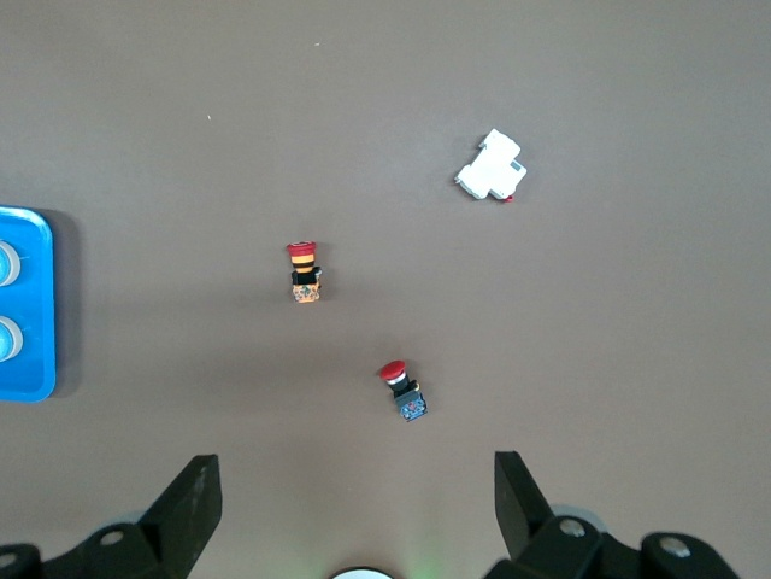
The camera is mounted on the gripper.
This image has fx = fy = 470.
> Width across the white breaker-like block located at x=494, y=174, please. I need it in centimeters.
8.0 centimeters
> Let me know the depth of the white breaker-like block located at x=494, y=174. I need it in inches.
22.8 inches
